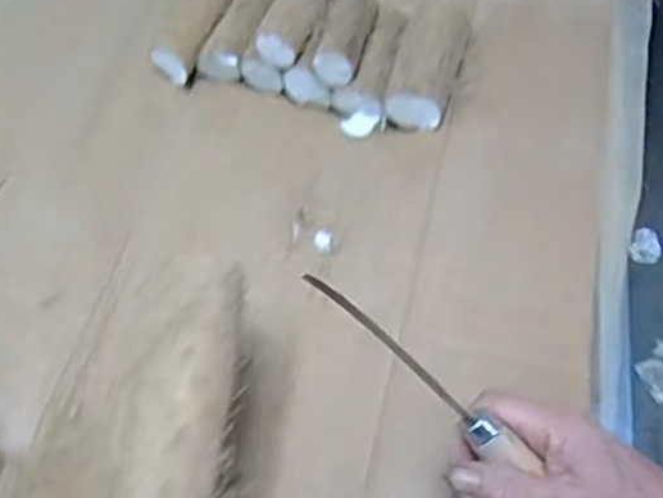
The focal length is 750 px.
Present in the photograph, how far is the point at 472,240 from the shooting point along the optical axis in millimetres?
581

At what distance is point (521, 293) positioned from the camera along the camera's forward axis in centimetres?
55.6

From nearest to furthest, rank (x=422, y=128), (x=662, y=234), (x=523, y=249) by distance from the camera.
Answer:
(x=523, y=249) → (x=422, y=128) → (x=662, y=234)

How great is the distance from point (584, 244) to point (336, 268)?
187 millimetres

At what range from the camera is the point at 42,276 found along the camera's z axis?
0.598 m

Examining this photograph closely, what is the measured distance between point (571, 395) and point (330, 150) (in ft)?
0.967

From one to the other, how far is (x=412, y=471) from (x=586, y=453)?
14.2 cm

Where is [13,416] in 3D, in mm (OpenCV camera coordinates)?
(-235, 124, 540)

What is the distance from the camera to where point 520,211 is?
594 mm

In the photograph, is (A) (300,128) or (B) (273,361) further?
(A) (300,128)

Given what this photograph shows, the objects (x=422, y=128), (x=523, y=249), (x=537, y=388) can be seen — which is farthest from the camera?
(x=422, y=128)

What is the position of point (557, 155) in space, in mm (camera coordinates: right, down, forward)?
(181, -75, 619)

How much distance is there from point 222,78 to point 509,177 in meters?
0.280

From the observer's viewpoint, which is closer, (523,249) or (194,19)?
(523,249)

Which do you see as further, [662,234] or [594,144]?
[662,234]

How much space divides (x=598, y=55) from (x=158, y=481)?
0.532 meters

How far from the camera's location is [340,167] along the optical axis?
661 mm

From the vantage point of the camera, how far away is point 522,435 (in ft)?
1.254

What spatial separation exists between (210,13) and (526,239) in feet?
1.188

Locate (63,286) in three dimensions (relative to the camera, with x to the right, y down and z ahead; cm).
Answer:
(-21.7, 3.1, 59.5)

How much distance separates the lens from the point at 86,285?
0.599m

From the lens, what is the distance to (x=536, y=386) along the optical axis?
1.678 ft

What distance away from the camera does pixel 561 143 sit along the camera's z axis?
0.626 meters
